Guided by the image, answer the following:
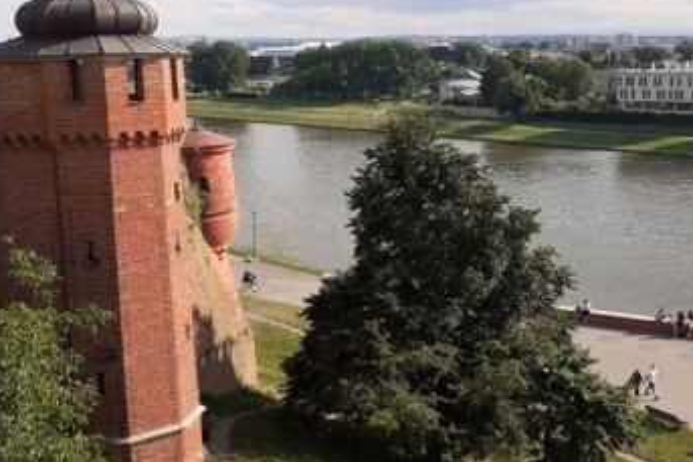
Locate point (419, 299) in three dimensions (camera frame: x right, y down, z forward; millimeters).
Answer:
(1703, 1591, 23322)

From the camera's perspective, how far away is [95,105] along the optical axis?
17.7 metres

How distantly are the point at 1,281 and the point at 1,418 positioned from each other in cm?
448

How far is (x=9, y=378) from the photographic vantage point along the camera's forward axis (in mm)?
15173

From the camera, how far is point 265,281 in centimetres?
4497

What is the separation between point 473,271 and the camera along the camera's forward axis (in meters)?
23.3

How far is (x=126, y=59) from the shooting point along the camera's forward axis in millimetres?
17818

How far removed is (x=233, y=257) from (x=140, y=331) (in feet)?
104

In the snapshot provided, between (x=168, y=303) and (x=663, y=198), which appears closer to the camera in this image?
(x=168, y=303)

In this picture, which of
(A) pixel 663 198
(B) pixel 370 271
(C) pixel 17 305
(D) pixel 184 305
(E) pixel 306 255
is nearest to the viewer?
(C) pixel 17 305

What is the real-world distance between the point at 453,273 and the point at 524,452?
445cm

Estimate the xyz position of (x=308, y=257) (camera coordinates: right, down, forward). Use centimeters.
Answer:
(-194, 134, 5277)

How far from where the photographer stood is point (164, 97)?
60.3 ft

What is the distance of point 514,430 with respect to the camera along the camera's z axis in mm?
21095

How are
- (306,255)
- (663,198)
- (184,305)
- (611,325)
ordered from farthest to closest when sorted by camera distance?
(663,198), (306,255), (611,325), (184,305)

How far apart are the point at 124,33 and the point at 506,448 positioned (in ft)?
36.9

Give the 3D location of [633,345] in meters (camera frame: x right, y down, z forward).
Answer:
(9.95, 4.02, 34.19)

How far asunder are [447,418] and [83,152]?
9.65 m

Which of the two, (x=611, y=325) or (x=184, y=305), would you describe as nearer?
(x=184, y=305)

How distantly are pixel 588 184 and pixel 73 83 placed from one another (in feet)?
201

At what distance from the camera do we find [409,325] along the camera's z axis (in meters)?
22.6

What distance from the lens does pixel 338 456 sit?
22.1m

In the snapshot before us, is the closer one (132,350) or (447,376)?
(132,350)
